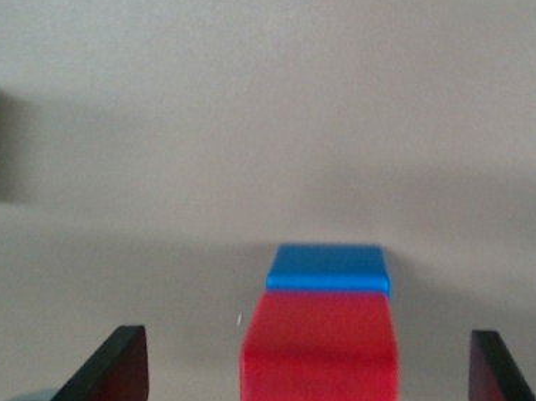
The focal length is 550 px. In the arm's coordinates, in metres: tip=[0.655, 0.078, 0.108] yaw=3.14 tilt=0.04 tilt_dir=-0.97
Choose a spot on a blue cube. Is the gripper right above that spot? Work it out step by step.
Blue cube: pixel (329, 269)
Where the gripper would land: (325, 281)
Offset right in the picture ≈ 0.001 m
Offset up in the picture ≈ 0.002 m
Picture right, in the arm's axes = (cos(yaw), sin(yaw)) = (cos(3.14), sin(3.14)) = (-1.000, 0.002)
Picture up, in the arm's axes = (-sin(yaw), cos(yaw)) = (-0.002, -1.000)
Move = offset right × picture right + offset up × picture up = 0.001 × (-1.000, 0.002) + 0.002 × (-0.002, -1.000) = (-0.001, -0.002) m
New position = tip + move = (0.655, 0.078) + (-0.001, -0.002) = (0.654, 0.076) m
Length of the move = √((-0.001)² + (-0.002)²) = 0.002 m
Lined up (within 0.02 m)? 0.002 < 0.02, so yes
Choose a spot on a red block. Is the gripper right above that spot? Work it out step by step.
Red block: pixel (320, 398)
Where the gripper would land: (325, 281)
Offset right in the picture ≈ 0.002 m
Offset up in the picture ≈ -0.018 m
Picture right, in the arm's axes = (cos(yaw), sin(yaw)) = (cos(3.14), sin(3.14)) = (-1.000, 0.002)
Picture up, in the arm's axes = (-sin(yaw), cos(yaw)) = (-0.002, -1.000)
Move = offset right × picture right + offset up × picture up = 0.002 × (-1.000, 0.002) + (-0.018) × (-0.002, -1.000) = (-0.002, 0.018) m
New position = tip + move = (0.655, 0.078) + (-0.002, 0.018) = (0.653, 0.096) m
Length of the move = √((-0.002)² + 0.018²) = 0.018 m
Lined up (within 0.02 m)? 0.018 < 0.02, so yes
